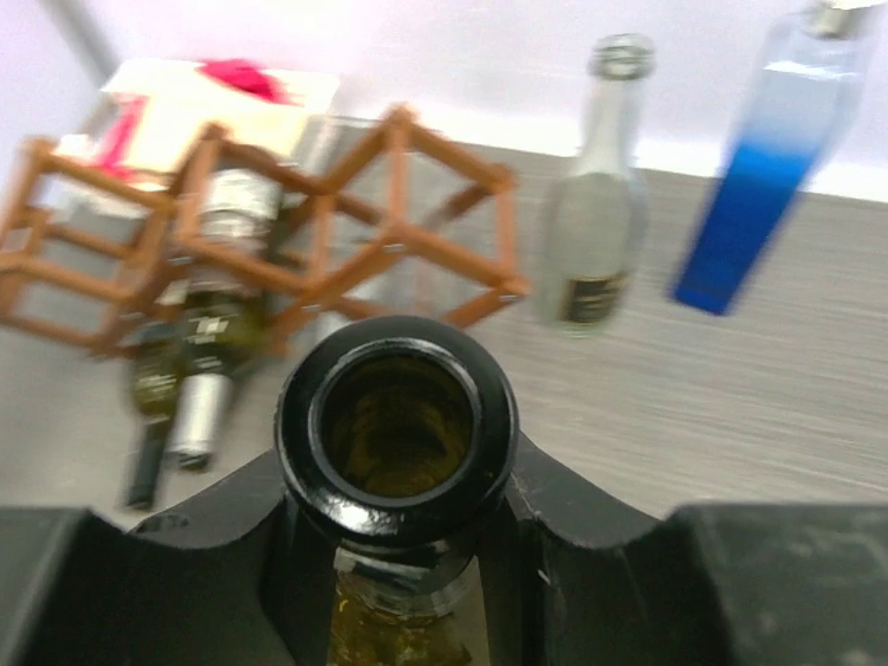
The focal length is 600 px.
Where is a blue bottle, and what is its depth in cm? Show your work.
Pixel: (799, 107)
Edge pixels: (738, 135), (816, 164)
Apparent size = √((816 − 738)² + (164 − 135)²) = 83 px
True size ≈ 5.6 cm
Distance = focal length × true size / apparent size = 600 × 5.6 / 83 = 40.5 cm
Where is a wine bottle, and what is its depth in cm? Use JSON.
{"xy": [595, 204], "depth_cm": 45.7}
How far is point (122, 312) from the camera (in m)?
0.494
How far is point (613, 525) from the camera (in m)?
0.074
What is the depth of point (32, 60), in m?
0.784
